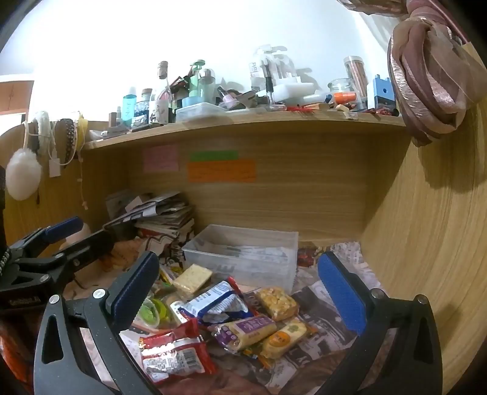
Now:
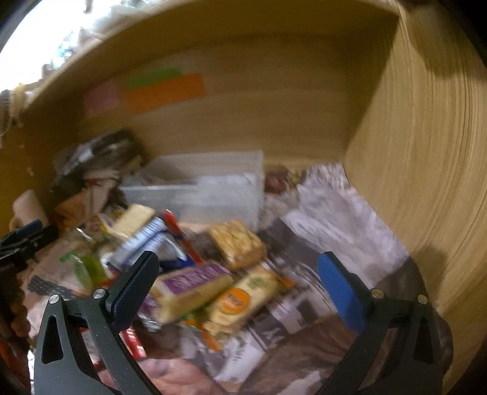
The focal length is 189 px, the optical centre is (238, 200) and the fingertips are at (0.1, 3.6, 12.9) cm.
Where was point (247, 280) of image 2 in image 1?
[287, 327]
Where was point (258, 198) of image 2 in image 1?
[292, 269]
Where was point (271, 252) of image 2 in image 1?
[301, 310]
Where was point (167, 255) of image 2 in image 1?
[235, 308]
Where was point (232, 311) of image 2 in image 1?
[279, 345]
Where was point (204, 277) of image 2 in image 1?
[260, 324]
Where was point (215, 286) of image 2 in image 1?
[267, 330]
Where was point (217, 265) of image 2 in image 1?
[266, 317]
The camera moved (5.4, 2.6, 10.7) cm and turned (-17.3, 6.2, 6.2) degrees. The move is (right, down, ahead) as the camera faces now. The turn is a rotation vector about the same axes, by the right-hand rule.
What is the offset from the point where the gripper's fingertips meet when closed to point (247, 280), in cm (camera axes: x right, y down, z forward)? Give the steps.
Match in image 1: (287, 327)
Lens distortion: too large to triangulate
Estimated depth ≈ 17.8 cm
Right of the camera ≈ 0.9 cm
Down from the camera ≈ 8.0 cm
From the fingertips = (right, down, depth) - fingertips = (0.9, 8.0, 17.8) - (0.1, 3.6, 12.9) = (0.8, 4.4, 4.9) cm
Between the fingers? no
